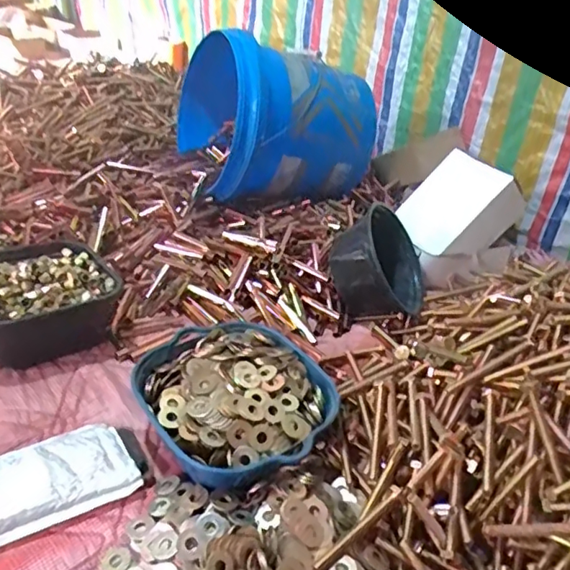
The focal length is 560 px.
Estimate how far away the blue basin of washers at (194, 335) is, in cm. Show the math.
Endpoints: (186, 327), (281, 467)
Actual size ~ 17.9 cm
Size in the image = sqrt((281 - 186)**2 + (467 - 327)**2) = 169 px
Depth = focal length * actual size / size in the image = 560 * 17.9 / 169 = 59.3 cm
